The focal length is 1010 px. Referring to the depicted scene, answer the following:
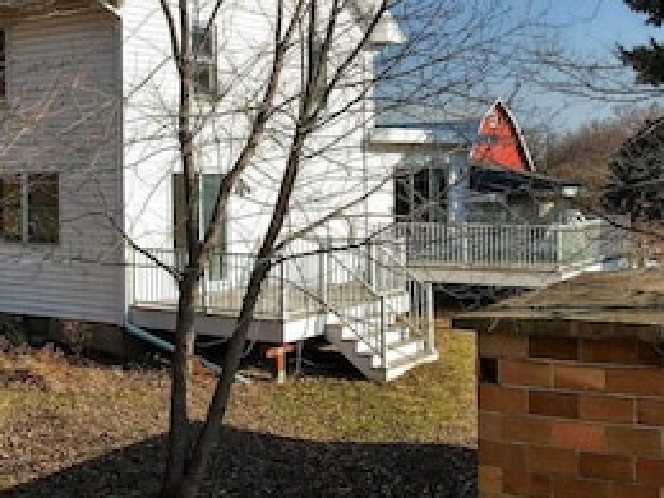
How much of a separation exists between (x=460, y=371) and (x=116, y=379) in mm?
4025

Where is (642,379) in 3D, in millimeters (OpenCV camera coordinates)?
(1419, 590, 4782)

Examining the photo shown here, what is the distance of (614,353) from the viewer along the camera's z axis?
483 centimetres

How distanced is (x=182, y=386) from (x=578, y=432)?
2716 mm

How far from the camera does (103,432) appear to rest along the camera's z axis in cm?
887

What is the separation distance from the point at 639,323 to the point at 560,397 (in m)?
0.57

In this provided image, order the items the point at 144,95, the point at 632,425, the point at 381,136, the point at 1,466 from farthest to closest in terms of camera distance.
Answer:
the point at 381,136 → the point at 144,95 → the point at 1,466 → the point at 632,425

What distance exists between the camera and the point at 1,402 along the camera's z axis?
1011 centimetres

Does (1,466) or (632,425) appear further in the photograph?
(1,466)

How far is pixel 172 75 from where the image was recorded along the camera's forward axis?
1311 cm

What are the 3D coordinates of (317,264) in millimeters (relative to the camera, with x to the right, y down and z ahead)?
(-189, 183, 12917)

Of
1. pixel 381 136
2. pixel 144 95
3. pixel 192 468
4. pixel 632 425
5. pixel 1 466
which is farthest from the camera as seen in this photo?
pixel 381 136

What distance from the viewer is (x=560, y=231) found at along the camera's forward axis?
1663 centimetres

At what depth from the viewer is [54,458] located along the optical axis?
310 inches

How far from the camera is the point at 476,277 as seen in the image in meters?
17.1

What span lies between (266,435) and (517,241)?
29.5 ft

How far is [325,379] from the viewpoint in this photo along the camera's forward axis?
38.8 ft

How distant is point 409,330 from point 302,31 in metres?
6.80

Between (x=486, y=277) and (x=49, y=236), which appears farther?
(x=486, y=277)

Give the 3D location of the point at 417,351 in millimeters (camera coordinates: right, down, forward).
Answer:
(1018, 1215, 12396)

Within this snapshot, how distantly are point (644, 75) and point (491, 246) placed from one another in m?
10.6

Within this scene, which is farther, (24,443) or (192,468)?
(24,443)

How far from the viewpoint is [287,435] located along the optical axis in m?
9.00
